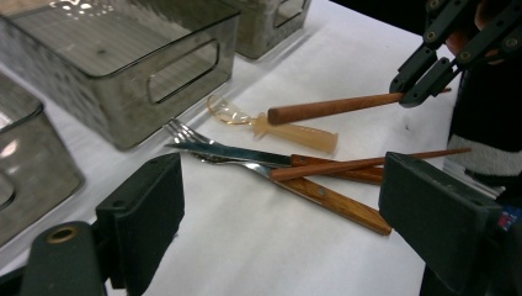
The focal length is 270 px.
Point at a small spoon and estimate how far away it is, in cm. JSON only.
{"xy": [312, 138], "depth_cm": 24.8}
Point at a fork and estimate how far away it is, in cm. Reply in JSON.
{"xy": [352, 210], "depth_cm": 21.0}
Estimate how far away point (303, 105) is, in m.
0.124
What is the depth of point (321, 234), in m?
0.205
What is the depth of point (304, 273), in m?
0.185
